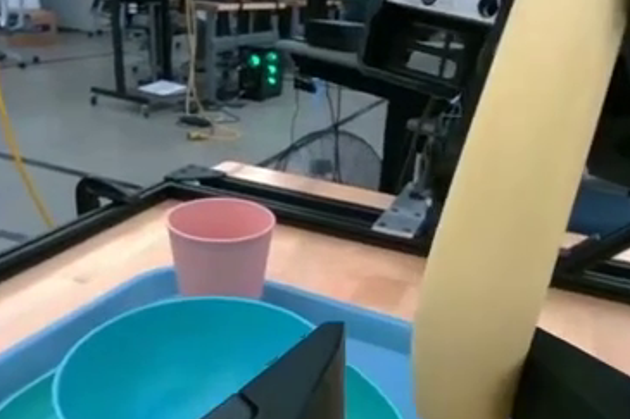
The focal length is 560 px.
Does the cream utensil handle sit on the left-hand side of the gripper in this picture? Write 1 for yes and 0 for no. 0
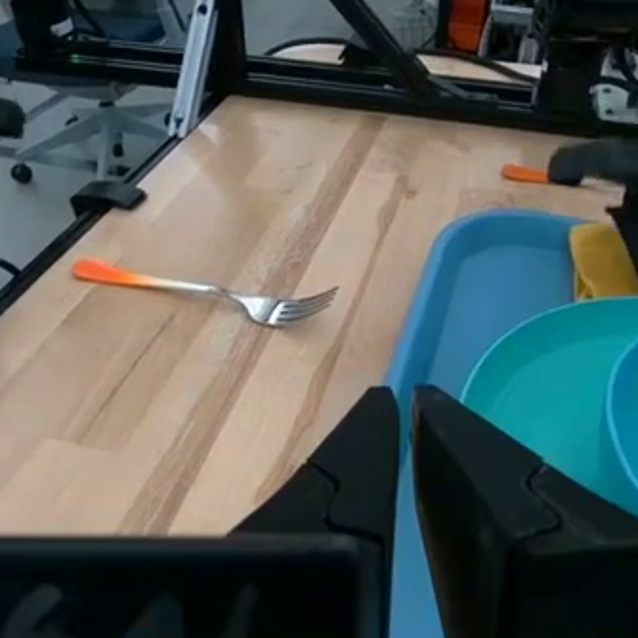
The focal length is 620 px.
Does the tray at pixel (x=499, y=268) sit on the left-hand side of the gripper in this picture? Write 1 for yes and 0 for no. 0
